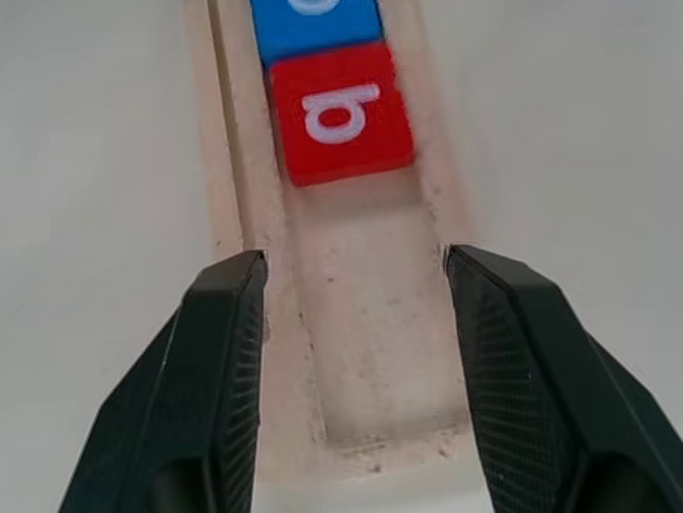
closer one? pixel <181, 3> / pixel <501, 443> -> pixel <501, 443>
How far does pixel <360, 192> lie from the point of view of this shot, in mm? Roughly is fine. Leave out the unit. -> 148
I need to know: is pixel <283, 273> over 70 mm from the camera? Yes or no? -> Yes.
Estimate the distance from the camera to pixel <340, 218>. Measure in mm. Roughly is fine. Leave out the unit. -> 148
